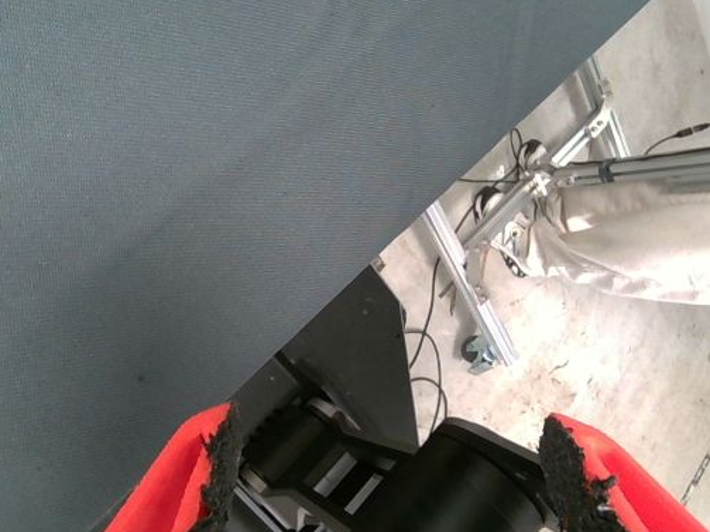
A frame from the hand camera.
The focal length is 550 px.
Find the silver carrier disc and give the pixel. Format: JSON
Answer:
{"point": null}
